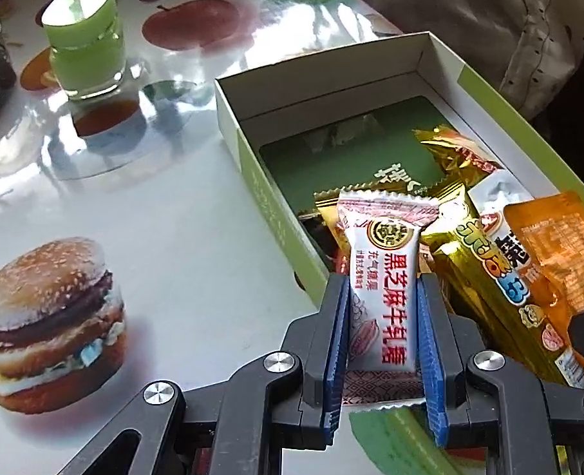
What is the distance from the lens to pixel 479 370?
0.240ft

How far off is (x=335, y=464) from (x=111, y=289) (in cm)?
12.3

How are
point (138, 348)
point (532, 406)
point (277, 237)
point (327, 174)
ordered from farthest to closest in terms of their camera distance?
point (327, 174) → point (277, 237) → point (138, 348) → point (532, 406)

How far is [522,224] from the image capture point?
0.146 meters

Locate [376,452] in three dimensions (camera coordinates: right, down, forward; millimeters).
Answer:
(29, 89, 143)

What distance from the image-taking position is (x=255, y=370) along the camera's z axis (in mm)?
83

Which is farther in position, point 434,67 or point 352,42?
point 352,42

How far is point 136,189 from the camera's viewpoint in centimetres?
20.2

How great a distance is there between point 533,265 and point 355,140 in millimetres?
122

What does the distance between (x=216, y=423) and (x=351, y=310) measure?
0.053 metres

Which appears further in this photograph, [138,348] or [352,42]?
[352,42]

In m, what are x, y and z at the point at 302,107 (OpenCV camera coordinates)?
(0.005, -0.075, 0.224)

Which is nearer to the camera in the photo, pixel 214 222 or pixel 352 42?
pixel 214 222

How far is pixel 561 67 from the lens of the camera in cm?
43.0

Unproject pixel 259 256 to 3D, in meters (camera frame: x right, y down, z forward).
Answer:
(-0.015, 0.009, 0.185)

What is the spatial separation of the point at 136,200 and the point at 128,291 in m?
0.050

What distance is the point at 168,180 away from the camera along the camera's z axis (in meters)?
0.205

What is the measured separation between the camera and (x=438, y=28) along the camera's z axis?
0.470 meters

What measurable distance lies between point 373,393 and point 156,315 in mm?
106

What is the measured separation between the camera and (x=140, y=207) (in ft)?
0.643

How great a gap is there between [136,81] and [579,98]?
2.734ft

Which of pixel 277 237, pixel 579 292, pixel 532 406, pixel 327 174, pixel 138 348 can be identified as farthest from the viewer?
pixel 327 174

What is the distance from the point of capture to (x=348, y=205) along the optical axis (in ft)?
0.427
